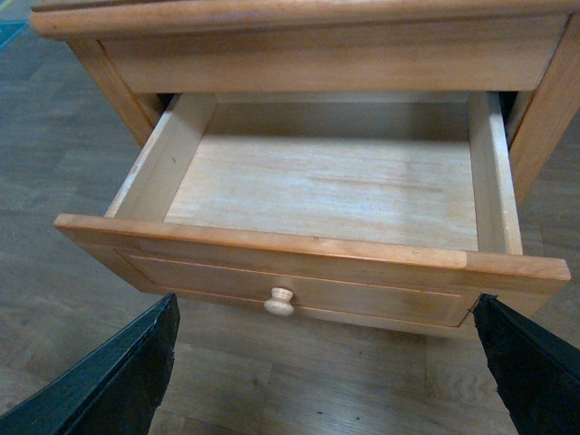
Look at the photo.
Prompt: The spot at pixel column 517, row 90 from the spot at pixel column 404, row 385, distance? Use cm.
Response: 43.6cm

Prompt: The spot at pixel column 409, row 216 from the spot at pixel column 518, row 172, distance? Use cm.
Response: 11.7cm

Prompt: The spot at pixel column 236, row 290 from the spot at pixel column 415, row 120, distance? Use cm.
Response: 29.3cm

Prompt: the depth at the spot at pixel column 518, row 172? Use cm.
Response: 35.8cm

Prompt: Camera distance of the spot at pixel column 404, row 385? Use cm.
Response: 54.1cm

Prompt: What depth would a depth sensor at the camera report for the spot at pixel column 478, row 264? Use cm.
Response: 21.5cm

